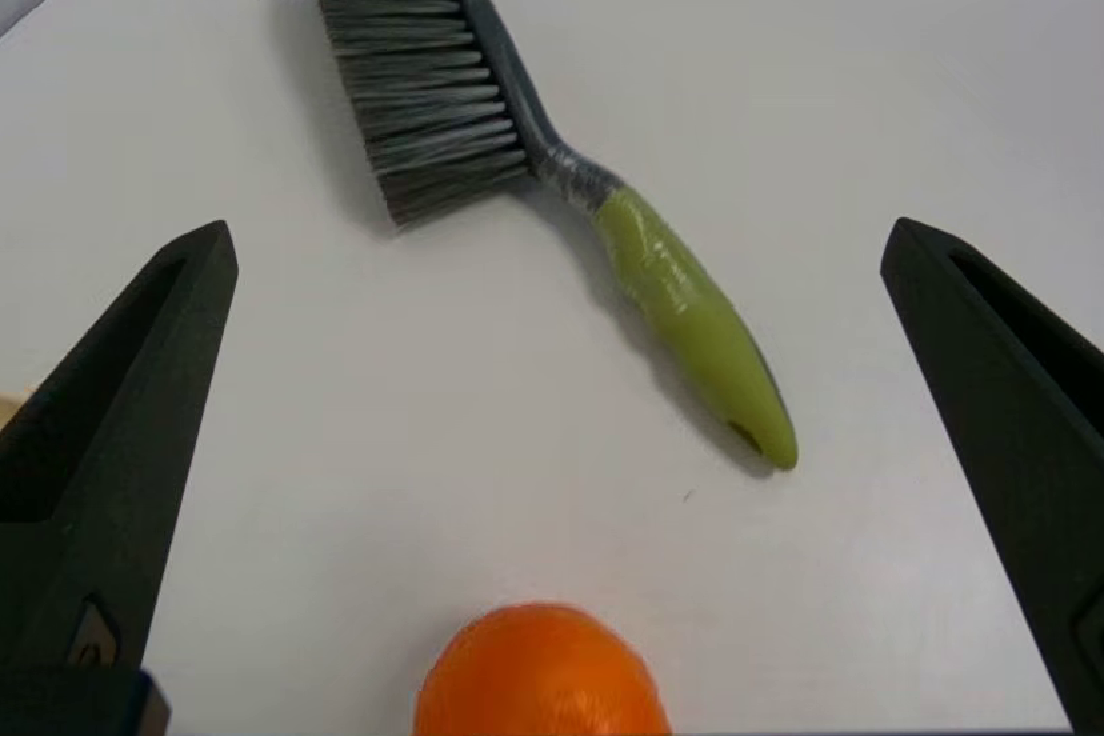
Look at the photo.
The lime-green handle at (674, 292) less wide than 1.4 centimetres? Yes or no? No.
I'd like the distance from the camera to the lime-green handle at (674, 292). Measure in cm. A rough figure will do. 31
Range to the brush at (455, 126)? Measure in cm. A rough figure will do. 33
